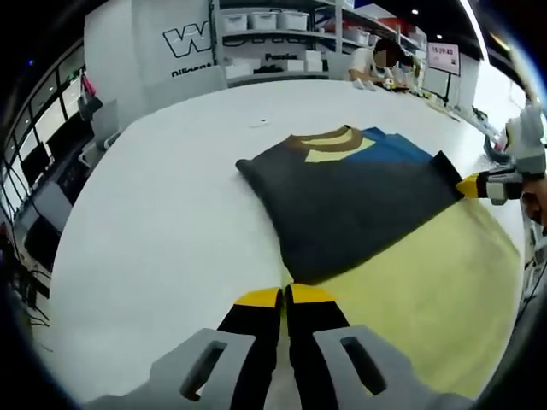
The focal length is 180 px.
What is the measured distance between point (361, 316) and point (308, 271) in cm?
5.3

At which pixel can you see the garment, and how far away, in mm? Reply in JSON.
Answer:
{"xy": [350, 192], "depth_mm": 171}

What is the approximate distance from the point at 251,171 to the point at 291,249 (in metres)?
0.104

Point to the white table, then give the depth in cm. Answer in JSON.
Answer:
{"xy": [162, 213], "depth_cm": 17.7}

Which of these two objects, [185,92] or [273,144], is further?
[185,92]

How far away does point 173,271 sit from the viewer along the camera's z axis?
130 mm

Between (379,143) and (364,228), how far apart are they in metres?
0.196

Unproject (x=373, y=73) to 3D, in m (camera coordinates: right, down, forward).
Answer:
(0.741, -1.027, 0.981)

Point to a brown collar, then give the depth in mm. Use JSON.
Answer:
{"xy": [323, 139], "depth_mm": 265}

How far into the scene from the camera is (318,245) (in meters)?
0.135

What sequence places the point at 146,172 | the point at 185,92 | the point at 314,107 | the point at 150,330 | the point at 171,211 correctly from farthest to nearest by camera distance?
the point at 185,92 > the point at 314,107 > the point at 146,172 > the point at 171,211 > the point at 150,330

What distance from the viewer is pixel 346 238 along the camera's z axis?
0.138m

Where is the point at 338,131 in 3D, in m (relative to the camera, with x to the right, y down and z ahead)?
(0.105, -0.126, 0.283)

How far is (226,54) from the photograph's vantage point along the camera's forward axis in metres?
1.681

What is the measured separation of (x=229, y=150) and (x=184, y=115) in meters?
0.352

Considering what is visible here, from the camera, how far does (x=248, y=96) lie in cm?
53.4

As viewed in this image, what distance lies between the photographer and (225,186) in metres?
0.202

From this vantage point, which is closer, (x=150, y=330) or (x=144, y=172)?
(x=150, y=330)

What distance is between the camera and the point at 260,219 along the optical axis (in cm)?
16.6

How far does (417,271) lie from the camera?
11.5 cm
